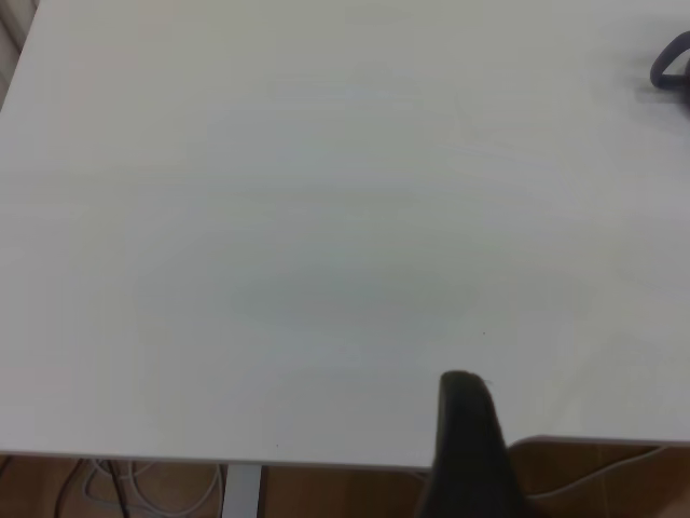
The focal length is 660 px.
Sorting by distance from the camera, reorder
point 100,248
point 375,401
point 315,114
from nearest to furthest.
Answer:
point 375,401
point 100,248
point 315,114

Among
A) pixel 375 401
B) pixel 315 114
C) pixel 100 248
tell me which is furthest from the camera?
pixel 315 114

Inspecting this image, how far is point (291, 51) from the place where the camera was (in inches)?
23.95

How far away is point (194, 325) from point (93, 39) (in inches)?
12.17

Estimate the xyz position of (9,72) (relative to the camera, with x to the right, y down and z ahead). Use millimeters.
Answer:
(-317, -180, 616)

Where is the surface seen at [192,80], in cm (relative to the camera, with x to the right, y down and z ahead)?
(-14.3, -16.7, 59.4)

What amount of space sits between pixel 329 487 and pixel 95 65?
0.773 m

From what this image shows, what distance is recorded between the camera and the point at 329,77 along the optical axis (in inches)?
23.43

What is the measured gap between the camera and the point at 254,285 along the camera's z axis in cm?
50.3

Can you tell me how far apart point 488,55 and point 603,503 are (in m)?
0.841

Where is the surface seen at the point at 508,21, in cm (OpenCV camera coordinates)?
(14.6, -23.1, 62.4)

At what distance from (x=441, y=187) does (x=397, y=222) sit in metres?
0.050

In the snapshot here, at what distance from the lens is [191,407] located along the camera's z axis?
0.460 meters

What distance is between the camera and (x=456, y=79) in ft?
1.947

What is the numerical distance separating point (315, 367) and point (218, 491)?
74.6 centimetres

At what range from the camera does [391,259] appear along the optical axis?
51.2 centimetres

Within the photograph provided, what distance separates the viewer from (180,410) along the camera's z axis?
0.459m

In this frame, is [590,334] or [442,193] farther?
[442,193]

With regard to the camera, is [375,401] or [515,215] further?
[515,215]

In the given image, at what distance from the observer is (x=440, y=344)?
0.481 m

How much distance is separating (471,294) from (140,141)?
12.01 inches

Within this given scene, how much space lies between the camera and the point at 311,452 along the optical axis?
445 mm

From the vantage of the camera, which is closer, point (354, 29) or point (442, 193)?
point (442, 193)
